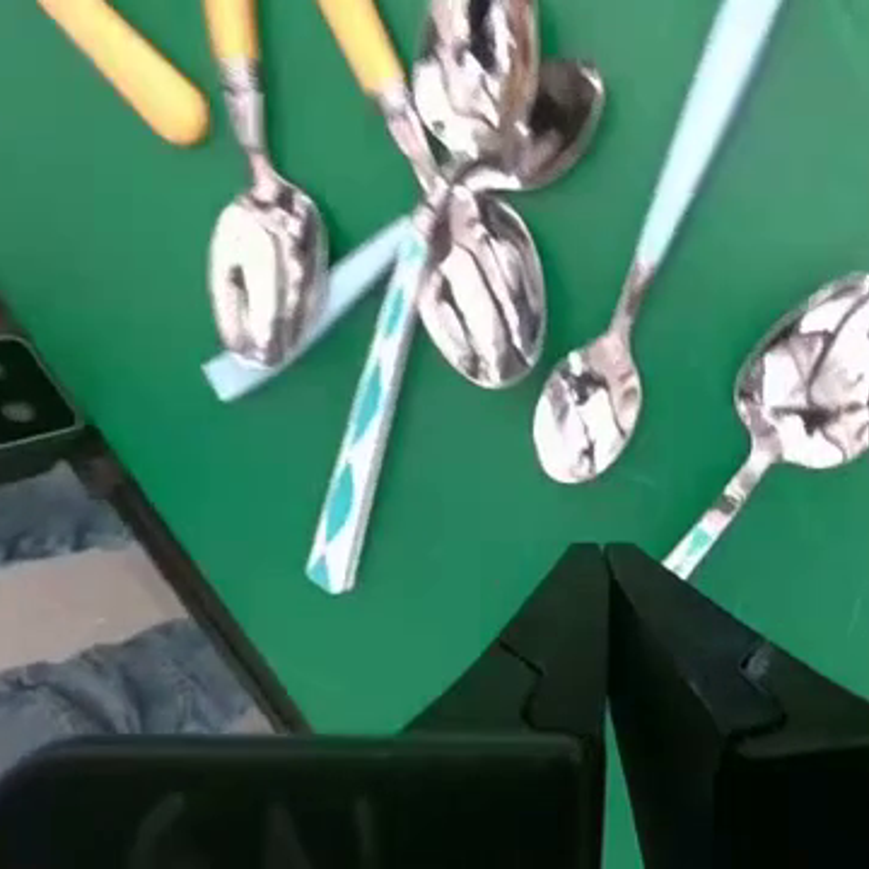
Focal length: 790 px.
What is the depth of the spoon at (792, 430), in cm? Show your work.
True size ≈ 3.4 cm
Endpoints: (739, 377), (828, 466)
Size in pixels = √((828 − 739)² + (466 − 377)²) = 126 px
Distance = focal length × true size ÷ size in pixels = 790 × 3.4 ÷ 126 = 21.3 cm
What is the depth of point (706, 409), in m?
0.232
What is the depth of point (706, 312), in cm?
22.7
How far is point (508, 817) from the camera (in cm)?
3.6
